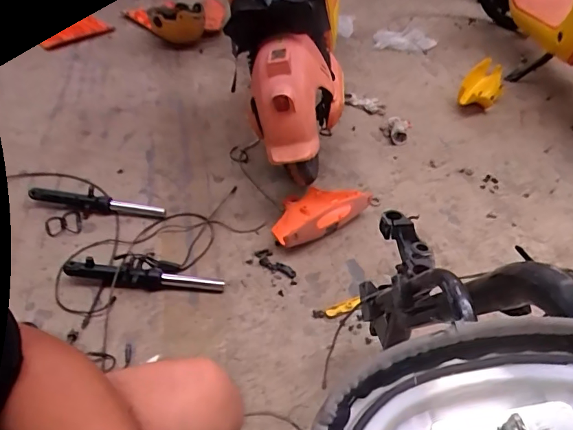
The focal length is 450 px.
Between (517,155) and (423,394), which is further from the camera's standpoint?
(517,155)

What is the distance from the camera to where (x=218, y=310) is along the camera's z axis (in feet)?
3.29

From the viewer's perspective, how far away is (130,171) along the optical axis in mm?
1314

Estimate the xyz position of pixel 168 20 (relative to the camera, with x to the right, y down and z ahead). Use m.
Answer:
(-0.451, -0.745, 1.717)

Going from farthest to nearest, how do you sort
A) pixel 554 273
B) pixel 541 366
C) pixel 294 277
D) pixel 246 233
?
pixel 246 233, pixel 294 277, pixel 554 273, pixel 541 366

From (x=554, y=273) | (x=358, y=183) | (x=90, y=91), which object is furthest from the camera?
(x=90, y=91)

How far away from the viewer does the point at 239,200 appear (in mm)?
1291

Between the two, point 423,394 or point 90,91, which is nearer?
point 423,394

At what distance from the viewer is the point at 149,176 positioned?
135.1cm

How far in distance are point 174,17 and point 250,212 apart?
2.999 ft

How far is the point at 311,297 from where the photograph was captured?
3.420 ft

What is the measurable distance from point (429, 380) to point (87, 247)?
956 mm

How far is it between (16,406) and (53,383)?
2.8 centimetres

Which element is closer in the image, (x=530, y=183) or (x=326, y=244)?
(x=326, y=244)

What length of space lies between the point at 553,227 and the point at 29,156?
1.56 metres

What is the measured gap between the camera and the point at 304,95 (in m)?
1.06

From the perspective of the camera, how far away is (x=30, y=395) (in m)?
0.34

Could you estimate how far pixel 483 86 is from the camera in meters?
1.93

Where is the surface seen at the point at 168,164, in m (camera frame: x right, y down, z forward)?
(-0.357, -0.153, 1.362)

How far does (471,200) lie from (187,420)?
1195mm

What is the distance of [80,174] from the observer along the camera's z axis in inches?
51.56

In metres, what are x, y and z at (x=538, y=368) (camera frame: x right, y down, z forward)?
(0.177, 0.108, 0.315)

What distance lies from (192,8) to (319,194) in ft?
3.36
